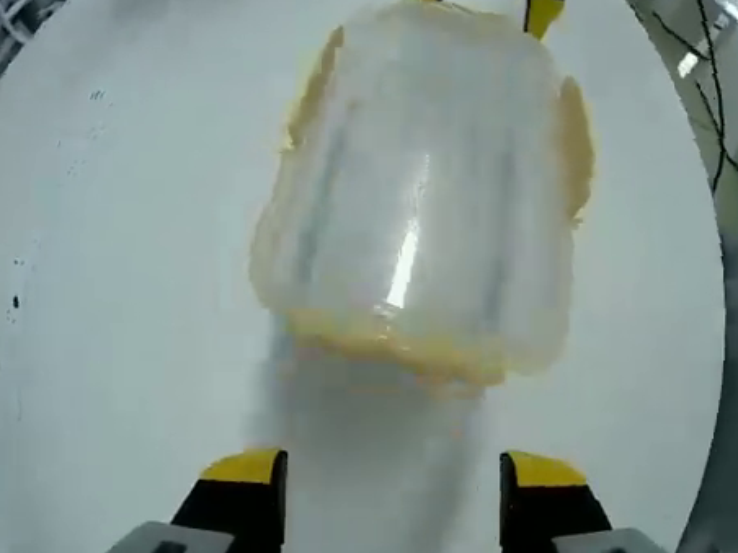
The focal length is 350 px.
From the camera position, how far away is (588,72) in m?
0.229

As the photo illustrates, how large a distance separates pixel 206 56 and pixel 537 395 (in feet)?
1.156

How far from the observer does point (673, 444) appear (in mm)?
149

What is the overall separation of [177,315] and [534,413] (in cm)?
20.4

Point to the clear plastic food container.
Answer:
(425, 185)

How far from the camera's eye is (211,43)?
0.235 meters

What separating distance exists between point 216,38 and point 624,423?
43.6 cm

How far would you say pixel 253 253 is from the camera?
18.1 cm

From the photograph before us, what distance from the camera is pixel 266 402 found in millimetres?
162

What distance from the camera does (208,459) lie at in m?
0.153

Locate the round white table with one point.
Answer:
(90,299)

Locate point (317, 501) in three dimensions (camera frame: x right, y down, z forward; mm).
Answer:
(-28, 113, 148)

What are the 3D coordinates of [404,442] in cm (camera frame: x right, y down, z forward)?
(1.6, 8.2, 15.7)

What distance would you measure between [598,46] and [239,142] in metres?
0.362

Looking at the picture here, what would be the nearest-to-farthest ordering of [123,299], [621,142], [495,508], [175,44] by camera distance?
[495,508] → [123,299] → [621,142] → [175,44]

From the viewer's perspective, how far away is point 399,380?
0.165 m

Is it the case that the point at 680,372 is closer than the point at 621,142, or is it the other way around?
the point at 680,372

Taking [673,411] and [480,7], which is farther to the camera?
[480,7]

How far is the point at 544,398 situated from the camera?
0.162 metres
